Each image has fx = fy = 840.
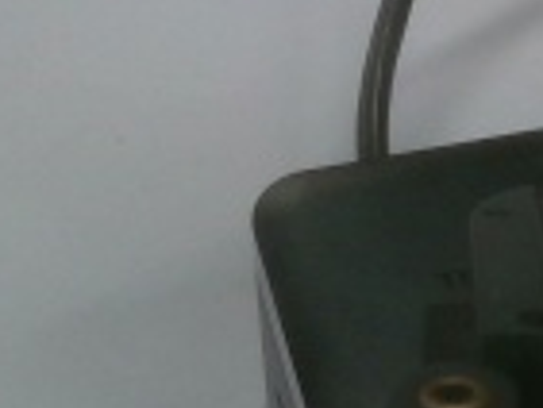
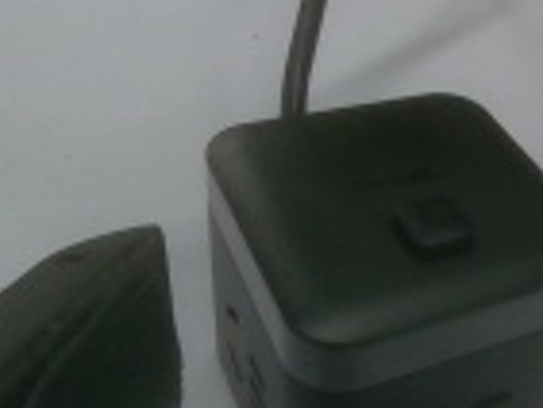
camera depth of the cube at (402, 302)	13.0 cm.
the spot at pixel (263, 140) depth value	16.1 cm.
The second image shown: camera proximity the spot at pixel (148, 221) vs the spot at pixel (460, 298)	The spot at pixel (460, 298).
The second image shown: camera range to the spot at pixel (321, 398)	13.6 cm.
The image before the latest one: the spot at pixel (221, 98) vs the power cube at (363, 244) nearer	The power cube at (363, 244).
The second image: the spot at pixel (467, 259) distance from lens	13.5 cm.
